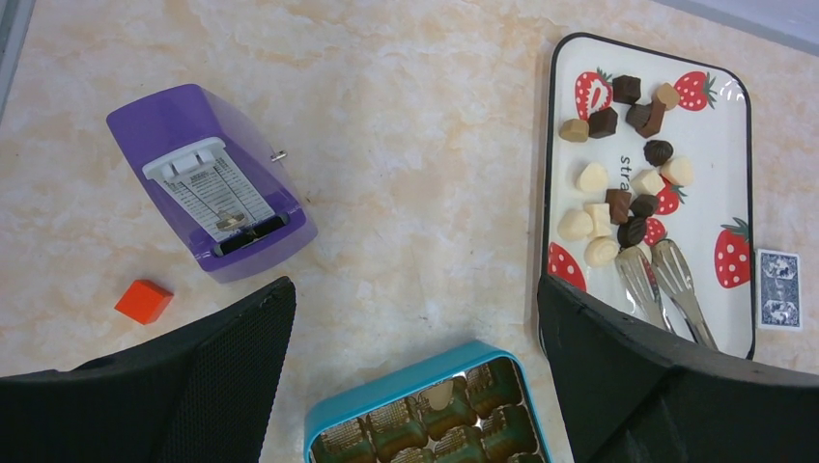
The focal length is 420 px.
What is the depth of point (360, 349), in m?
0.368
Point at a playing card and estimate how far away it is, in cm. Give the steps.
Position in the image: (778, 287)
Edges: (778, 251), (778, 329)
Size in pixels = 329 - 251 = 78 px
True size: about 8.8 cm
Distance from the camera = focal length * true size / size in pixels = 420 * 8.8 / 78 = 47.4 cm
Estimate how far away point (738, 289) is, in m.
0.466
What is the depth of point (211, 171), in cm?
19.3
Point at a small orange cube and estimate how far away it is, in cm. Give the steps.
Position in the image: (143, 299)
Edges: (126, 289), (161, 312)
Size in pixels = sqrt((161 - 126)^2 + (312 - 289)^2) = 42 px
True size: about 2.9 cm
Distance from the camera = focal length * true size / size in pixels = 420 * 2.9 / 42 = 29.0 cm
